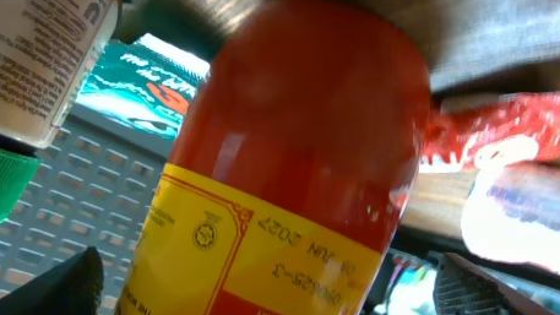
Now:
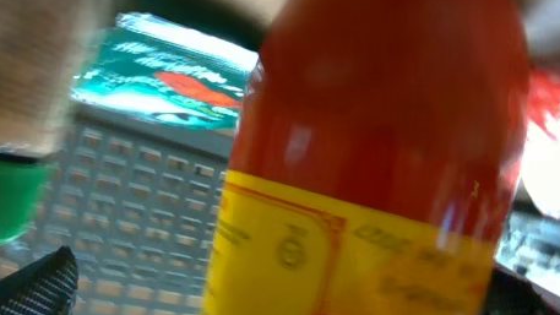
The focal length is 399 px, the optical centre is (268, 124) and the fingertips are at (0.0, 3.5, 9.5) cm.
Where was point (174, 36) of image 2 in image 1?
[171, 55]
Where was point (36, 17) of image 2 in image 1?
[70, 24]
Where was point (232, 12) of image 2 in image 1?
[216, 39]
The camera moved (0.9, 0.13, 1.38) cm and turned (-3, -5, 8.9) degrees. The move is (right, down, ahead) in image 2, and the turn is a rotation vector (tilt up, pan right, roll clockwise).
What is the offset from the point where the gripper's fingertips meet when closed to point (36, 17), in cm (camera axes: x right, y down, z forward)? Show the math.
Same point in image 1: (70, 24)
Lens distortion: small
Corrected for the turn = (70, 24) rotated by (3, 5, -8.9) degrees = (95, 35)
Parallax in x = 95 - 36 = 59 px
Pixels from centre = 95 - 268 = -173 px
Depth = (focal length * move right - pixels from centre * move ahead) / parallax = (399 * 0.9 - (-173) * 1.38) / 59 = (359.1 - (-238.74)) / 59 = 597.84 / 59 = 10.1 cm
Right of the camera = (x - centre x) * depth / focal length = (36 - 268) * 10.1 / 399 = -5.9 cm
Down from the camera = (y - centre y) * depth / focal length = (17 - 124) * 10.1 / 399 = -2.7 cm
Offset = (right, down, depth) - fingertips = (-5.9, -2.7, 10.1) - (0.0, 3.5, 9.5) = (-5.9, -6.2, 0.6) cm
Is that point where the fingertips would close? no
